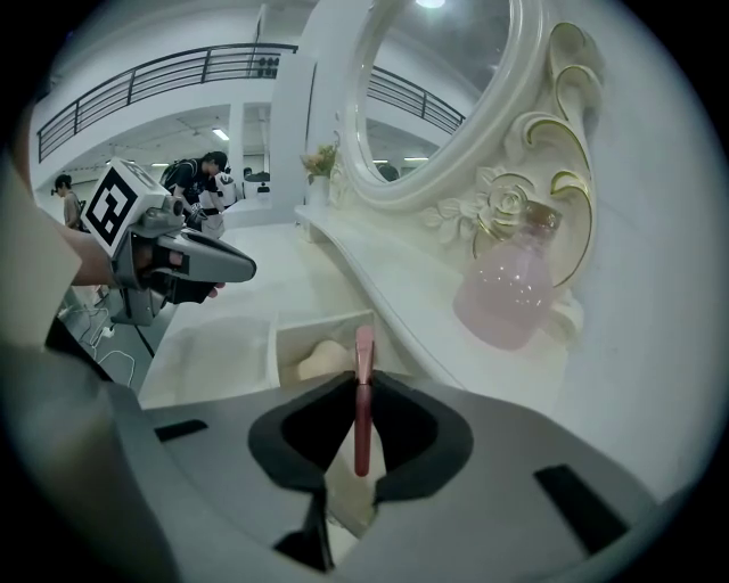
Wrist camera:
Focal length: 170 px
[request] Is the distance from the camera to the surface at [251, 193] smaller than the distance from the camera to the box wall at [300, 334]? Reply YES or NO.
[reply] NO
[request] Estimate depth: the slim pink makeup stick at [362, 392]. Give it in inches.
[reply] 3.9 in
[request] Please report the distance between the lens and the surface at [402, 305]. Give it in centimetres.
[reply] 14.3 cm
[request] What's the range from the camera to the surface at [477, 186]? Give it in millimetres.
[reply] 160 mm
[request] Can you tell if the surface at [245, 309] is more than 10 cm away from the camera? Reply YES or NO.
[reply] YES
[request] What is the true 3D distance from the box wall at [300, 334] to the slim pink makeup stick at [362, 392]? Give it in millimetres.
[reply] 74 mm
